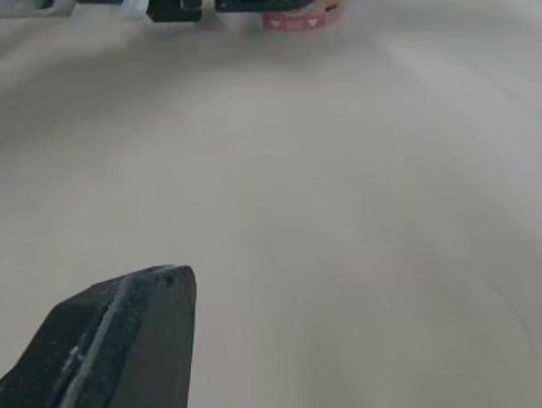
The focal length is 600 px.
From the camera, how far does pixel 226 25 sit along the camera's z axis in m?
0.375

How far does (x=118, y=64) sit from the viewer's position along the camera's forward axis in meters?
0.338

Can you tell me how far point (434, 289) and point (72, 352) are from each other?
0.166 meters

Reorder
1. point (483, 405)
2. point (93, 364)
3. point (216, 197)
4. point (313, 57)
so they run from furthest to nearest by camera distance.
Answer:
point (313, 57) > point (216, 197) > point (483, 405) > point (93, 364)

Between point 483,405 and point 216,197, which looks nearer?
point 483,405

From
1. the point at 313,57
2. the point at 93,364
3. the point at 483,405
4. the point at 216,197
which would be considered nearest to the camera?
the point at 93,364

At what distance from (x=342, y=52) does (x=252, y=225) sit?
0.513 feet

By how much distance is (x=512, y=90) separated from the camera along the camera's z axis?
321 millimetres

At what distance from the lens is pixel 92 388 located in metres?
0.063

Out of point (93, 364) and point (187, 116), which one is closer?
point (93, 364)

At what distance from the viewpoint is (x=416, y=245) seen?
9.02 inches

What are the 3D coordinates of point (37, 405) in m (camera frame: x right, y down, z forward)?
(-0.023, 0.020, 0.061)

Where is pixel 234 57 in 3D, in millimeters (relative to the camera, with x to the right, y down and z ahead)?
(-20, -82, 346)

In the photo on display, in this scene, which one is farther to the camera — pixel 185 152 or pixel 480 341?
pixel 185 152

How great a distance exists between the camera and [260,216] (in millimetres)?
244

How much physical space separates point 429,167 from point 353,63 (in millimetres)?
102

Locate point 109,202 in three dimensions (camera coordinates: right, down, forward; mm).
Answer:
(-65, 0, 254)

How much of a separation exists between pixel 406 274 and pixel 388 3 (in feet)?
0.819

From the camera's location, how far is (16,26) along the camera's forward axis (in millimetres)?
371

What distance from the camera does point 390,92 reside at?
0.318 m

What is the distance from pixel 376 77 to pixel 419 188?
0.099 meters

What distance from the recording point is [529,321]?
199 millimetres

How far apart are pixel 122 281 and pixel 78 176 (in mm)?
195
